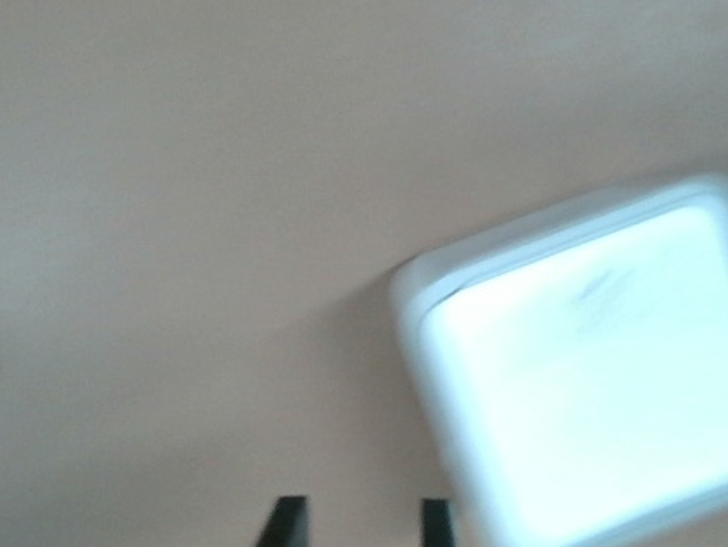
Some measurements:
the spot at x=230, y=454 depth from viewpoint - 15.7 inches
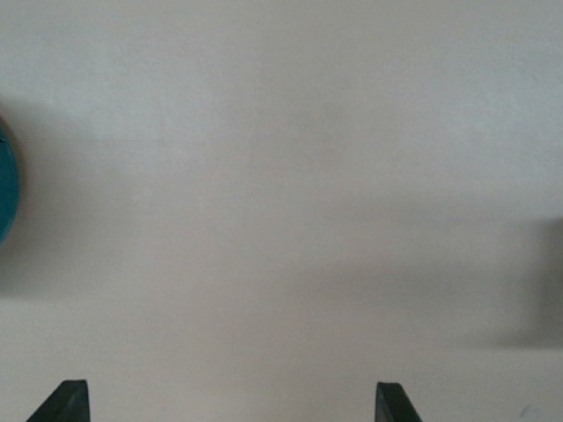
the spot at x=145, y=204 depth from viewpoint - 23.0 inches
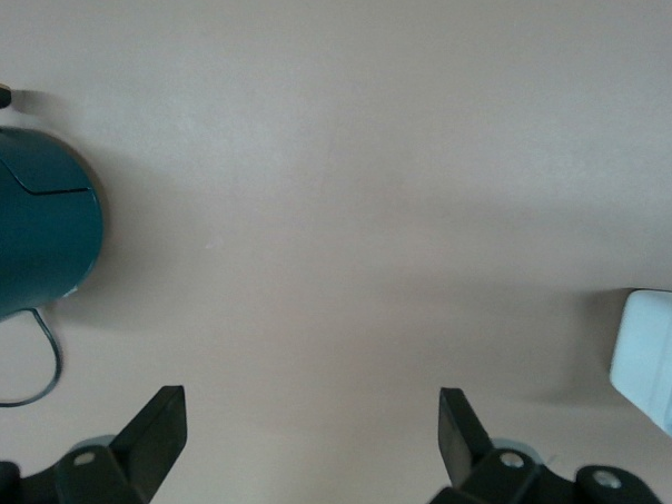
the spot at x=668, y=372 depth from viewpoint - 18.7 inches
